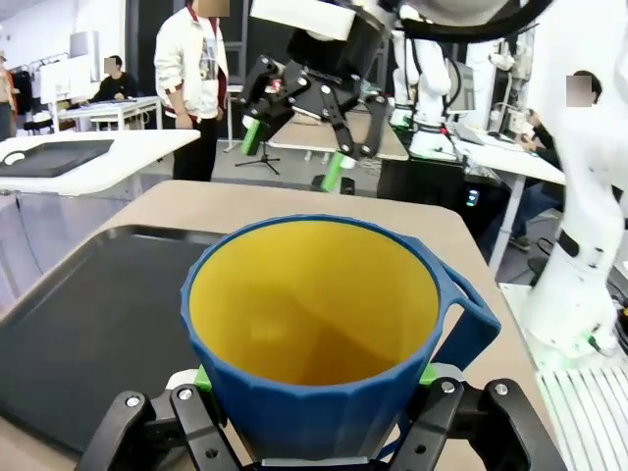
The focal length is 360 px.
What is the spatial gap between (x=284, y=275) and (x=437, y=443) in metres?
0.082

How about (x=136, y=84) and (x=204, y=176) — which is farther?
(x=136, y=84)

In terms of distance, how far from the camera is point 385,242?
0.394 feet

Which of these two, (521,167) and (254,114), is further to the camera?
(521,167)

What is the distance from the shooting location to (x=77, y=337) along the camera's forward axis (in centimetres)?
29.4

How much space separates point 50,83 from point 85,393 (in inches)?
177.60

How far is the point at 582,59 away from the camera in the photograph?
2681 millimetres

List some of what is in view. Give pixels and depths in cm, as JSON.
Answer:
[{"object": "mug", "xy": [315, 333], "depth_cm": 14.5}]

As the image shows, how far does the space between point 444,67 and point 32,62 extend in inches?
240.91

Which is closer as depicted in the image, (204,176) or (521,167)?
(521,167)

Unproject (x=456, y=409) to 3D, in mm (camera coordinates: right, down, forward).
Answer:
(40, 47, 85)

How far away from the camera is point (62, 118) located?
3.067 meters

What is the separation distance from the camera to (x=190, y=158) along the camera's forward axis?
183.2 centimetres

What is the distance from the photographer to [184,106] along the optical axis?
1.744m

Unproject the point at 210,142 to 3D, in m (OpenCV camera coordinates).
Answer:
(-0.587, -0.563, 1.920)

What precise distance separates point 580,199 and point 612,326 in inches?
10.48

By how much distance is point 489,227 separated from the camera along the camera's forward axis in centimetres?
204.9

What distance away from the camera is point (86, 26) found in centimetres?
384.1
